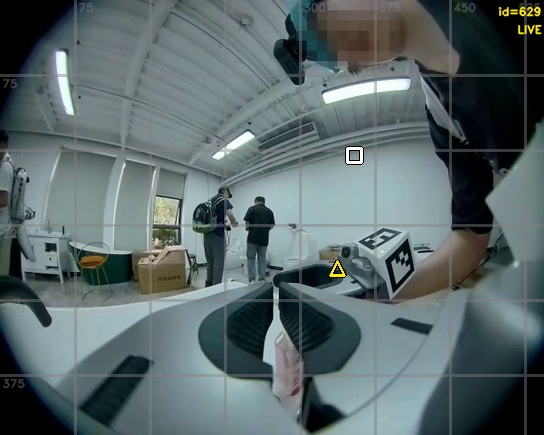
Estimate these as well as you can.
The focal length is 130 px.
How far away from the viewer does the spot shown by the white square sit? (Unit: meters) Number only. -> 2.32
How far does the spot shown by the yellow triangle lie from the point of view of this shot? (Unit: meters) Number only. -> 0.20
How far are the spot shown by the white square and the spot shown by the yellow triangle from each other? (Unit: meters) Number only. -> 3.01
